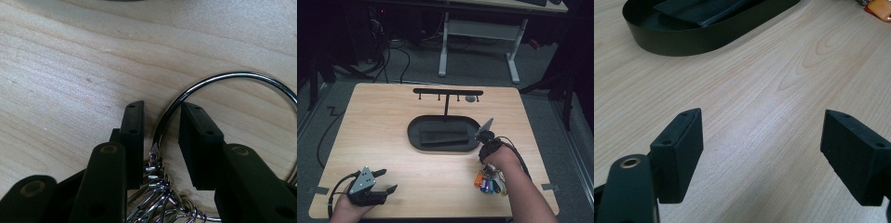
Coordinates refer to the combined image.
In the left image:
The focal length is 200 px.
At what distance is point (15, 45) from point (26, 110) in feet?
0.113

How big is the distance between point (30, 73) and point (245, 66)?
4.30 inches

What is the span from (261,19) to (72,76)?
3.75 inches

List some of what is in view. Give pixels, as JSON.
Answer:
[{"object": "big metal key ring", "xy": [274, 87]}]

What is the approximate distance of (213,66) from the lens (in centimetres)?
10.0

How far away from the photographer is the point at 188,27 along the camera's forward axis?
3.75 inches

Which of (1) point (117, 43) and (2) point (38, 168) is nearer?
(1) point (117, 43)

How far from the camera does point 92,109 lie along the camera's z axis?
10.8 centimetres

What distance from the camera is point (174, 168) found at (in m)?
0.118

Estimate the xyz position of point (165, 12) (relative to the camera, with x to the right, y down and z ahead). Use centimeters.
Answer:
(0.8, -4.6, 9.3)

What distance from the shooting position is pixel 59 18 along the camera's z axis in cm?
9.5

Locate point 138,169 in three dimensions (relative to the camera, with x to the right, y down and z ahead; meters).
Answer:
(-0.004, 0.021, 0.074)

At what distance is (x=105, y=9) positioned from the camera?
94 millimetres

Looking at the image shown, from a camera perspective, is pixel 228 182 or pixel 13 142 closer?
pixel 228 182

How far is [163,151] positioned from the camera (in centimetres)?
11.5

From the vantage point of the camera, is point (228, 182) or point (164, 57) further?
point (164, 57)

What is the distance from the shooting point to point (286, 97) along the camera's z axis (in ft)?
0.342
